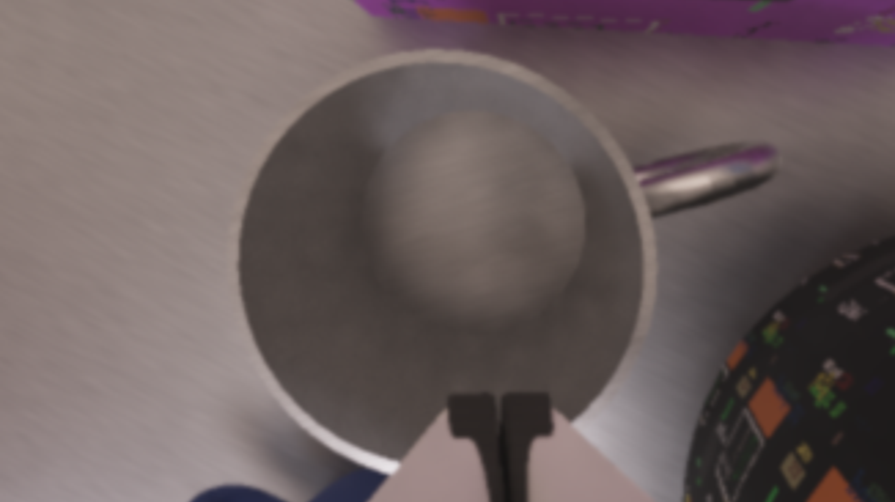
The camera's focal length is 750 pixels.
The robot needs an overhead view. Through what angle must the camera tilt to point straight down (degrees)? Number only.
10
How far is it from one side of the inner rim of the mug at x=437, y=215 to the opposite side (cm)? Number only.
9.2
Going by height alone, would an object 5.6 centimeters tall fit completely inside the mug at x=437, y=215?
yes
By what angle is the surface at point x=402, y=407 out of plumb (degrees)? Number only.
4
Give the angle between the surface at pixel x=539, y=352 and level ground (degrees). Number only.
86
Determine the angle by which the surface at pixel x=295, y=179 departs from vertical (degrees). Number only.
4
